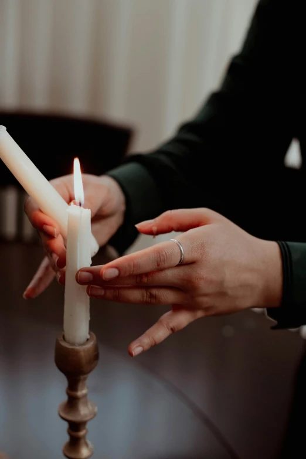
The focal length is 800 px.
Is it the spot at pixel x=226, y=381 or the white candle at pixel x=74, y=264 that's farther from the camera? The spot at pixel x=226, y=381.
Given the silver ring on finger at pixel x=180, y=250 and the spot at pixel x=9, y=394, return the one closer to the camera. The silver ring on finger at pixel x=180, y=250.
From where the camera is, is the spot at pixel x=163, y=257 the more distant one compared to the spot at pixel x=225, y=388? No.
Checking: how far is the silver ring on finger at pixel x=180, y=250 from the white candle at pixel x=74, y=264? About 11.3cm.
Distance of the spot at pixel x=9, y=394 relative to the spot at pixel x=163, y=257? About 28.3cm.
